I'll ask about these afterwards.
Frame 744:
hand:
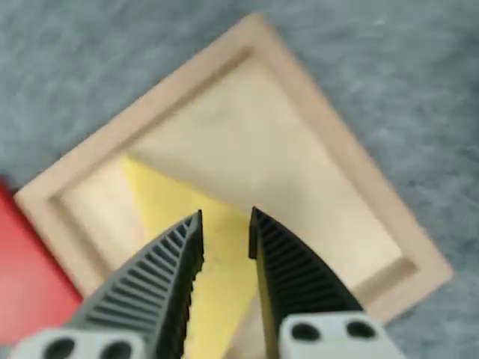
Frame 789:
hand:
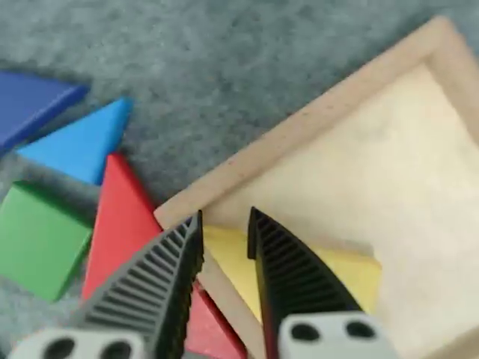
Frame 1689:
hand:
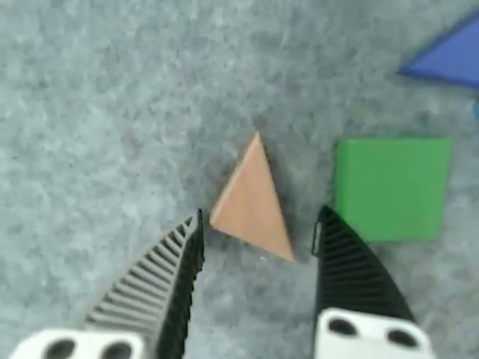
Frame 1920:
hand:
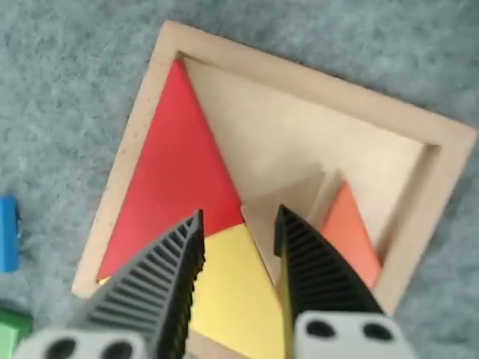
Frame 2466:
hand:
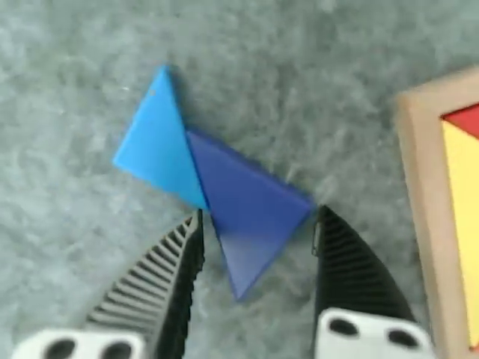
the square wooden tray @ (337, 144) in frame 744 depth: 12.6 cm.
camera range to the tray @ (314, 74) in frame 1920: 12.3 cm.
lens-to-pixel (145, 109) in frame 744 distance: 13.2 cm.
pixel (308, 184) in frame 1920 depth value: 13.2 cm.
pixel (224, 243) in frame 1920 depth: 13.2 cm.
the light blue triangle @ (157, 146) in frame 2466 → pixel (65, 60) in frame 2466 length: 3.9 cm.
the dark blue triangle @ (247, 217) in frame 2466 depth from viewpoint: 11.7 cm.
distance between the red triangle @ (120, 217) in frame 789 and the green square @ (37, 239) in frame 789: 3.3 cm.
